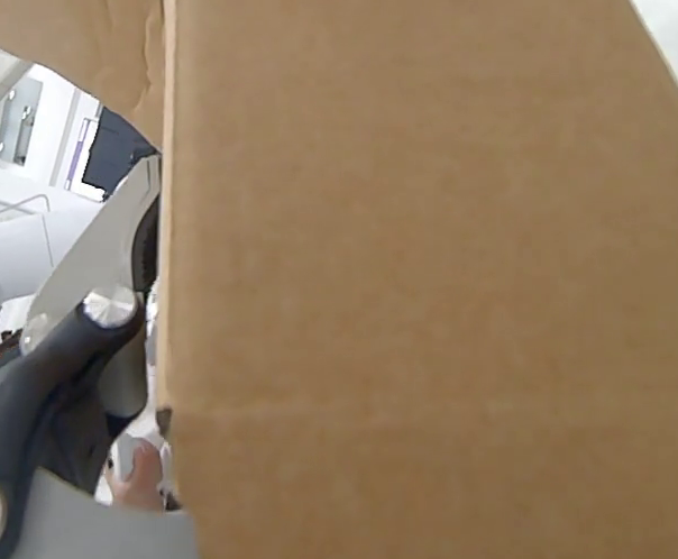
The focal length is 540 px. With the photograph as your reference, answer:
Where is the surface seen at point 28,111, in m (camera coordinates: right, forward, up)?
(-3.823, 5.784, 2.008)

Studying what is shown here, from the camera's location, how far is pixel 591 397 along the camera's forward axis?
73mm

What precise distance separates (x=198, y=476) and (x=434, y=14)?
79 mm

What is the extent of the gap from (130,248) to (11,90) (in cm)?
731.7

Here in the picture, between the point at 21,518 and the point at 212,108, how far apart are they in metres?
0.056

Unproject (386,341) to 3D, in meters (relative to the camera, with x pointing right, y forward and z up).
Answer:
(0.005, 0.068, -0.007)

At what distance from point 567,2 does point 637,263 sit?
4.9cm

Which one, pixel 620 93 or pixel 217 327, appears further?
pixel 620 93

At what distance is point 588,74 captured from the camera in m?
0.092

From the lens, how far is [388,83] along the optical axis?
82 millimetres

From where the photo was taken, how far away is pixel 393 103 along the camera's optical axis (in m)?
0.081

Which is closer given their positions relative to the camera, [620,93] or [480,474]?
[480,474]

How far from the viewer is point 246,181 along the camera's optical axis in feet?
0.228

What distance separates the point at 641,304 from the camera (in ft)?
0.260

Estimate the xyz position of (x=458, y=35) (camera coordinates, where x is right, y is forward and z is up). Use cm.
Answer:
(2.1, 9.0, 4.0)

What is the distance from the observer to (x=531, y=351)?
0.239 ft

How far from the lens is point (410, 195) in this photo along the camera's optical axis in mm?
76

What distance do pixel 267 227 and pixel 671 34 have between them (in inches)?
15.76

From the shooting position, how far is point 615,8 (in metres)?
0.098

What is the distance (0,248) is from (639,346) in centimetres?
58.8

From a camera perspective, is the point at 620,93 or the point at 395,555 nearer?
the point at 395,555
